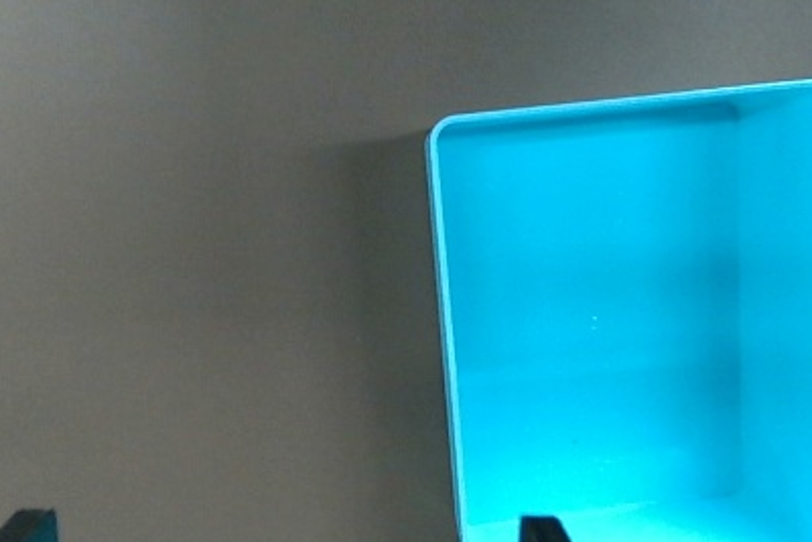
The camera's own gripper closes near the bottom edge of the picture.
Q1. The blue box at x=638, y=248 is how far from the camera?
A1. 546 mm.

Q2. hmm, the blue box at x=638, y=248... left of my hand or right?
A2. Right.

